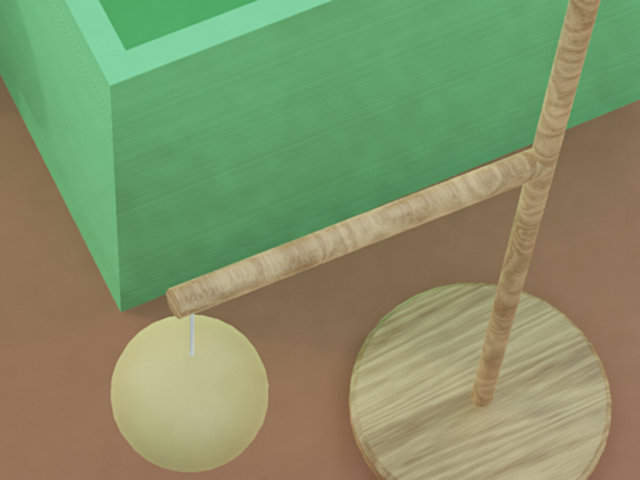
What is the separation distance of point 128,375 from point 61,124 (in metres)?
0.233

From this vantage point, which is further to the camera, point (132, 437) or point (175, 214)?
point (175, 214)

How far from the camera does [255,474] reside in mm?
1208

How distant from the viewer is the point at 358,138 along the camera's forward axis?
47.54 inches

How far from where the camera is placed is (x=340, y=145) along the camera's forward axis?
3.953ft

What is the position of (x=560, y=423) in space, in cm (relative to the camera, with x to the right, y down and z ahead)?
(12.1, 9.2, 121.4)

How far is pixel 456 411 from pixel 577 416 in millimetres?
61

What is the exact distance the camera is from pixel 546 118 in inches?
38.40

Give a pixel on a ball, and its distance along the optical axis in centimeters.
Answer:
[189,394], 98.9 centimeters

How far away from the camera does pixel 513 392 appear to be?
4.007ft

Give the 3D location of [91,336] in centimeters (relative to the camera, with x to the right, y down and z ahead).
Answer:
(-11.7, 5.0, 124.0)

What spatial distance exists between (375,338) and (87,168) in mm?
174

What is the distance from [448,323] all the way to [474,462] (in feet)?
0.255

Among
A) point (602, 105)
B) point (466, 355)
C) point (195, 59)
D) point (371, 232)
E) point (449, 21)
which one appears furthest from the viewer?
point (602, 105)

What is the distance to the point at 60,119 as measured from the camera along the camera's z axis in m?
1.197

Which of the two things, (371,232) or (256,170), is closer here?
(371,232)

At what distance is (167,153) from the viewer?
3.705 feet

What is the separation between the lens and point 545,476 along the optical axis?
3.938 feet
